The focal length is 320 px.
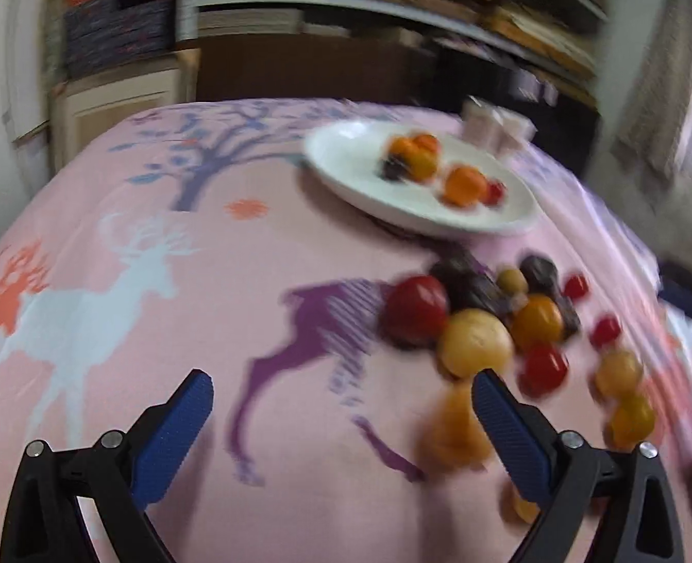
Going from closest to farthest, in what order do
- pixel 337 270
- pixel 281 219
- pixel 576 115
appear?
pixel 337 270, pixel 281 219, pixel 576 115

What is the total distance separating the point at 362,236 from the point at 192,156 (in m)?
0.236

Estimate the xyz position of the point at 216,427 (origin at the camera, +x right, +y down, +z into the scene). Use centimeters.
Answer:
(-6.1, 6.9, 13.0)

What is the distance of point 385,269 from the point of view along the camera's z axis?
22.7 centimetres

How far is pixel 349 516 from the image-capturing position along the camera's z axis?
11.0cm

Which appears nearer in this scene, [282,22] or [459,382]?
[459,382]

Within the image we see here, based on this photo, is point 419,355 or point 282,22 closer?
point 419,355

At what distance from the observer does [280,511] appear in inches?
4.21

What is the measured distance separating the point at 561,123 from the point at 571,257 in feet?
4.215

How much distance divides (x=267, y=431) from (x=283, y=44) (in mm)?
1186

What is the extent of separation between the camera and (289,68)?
93.6cm

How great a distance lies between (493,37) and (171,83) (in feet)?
4.171

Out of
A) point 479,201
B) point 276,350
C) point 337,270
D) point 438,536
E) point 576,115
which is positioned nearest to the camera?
point 438,536

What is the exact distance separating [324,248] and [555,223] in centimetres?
30.8

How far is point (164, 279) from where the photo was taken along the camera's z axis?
0.188 m

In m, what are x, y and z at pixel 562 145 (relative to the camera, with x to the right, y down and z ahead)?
(1.026, -0.644, 1.141)

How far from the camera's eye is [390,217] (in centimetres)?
23.5

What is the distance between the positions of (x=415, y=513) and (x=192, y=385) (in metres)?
0.110

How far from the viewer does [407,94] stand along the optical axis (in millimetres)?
1061

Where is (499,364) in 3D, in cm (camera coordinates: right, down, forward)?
(8.2, 4.4, 15.2)

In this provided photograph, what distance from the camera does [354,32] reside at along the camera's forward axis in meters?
0.973

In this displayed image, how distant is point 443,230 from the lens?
0.230m

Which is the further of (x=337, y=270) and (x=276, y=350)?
(x=337, y=270)
